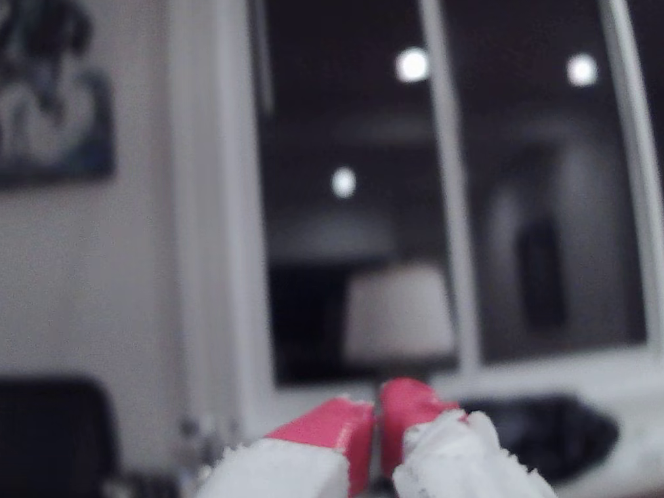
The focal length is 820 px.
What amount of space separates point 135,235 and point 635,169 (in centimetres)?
101.2

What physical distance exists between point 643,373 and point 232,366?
0.83 metres

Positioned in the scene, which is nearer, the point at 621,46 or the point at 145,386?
the point at 145,386

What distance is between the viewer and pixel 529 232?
1552 mm

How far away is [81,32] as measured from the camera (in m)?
1.41

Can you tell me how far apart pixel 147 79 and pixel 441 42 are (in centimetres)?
58.0

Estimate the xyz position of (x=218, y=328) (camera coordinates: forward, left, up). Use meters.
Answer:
(1.398, 0.196, -0.138)

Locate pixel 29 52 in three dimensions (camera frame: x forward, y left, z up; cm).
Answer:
(139.3, 56.6, 37.0)

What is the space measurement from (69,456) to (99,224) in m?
0.42

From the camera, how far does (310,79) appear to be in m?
1.51

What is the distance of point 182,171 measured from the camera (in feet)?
4.64

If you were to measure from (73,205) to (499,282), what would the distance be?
2.641 ft

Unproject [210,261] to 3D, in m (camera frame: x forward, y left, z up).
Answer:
(1.408, 0.211, -0.022)

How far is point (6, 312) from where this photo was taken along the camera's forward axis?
1.35 meters

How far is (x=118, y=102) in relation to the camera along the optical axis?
141.1cm

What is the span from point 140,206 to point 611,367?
965mm

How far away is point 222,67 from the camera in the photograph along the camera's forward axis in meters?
1.44

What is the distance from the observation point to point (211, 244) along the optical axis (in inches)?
55.57

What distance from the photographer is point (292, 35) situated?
150.9 cm
